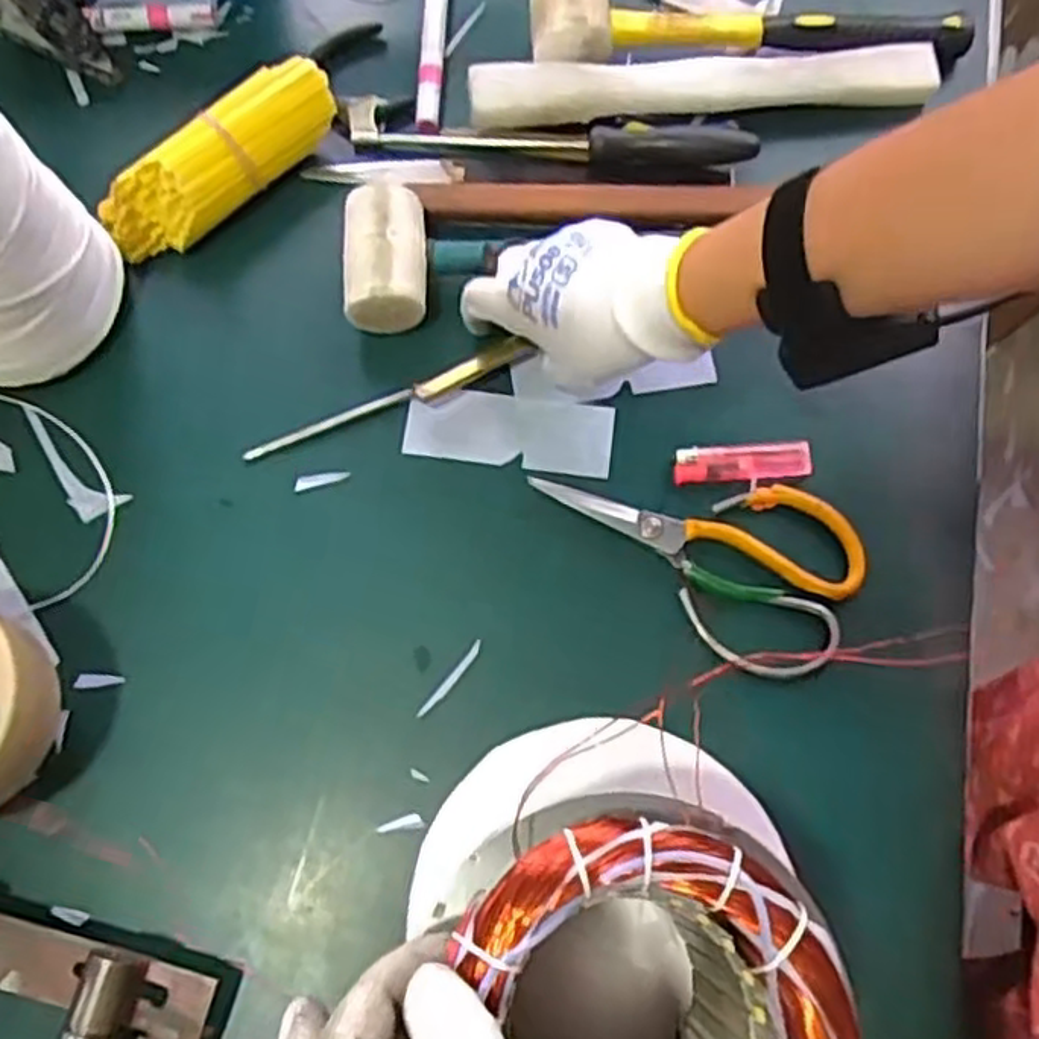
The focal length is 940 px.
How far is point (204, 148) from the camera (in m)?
0.548
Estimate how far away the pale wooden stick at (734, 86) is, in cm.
59.3
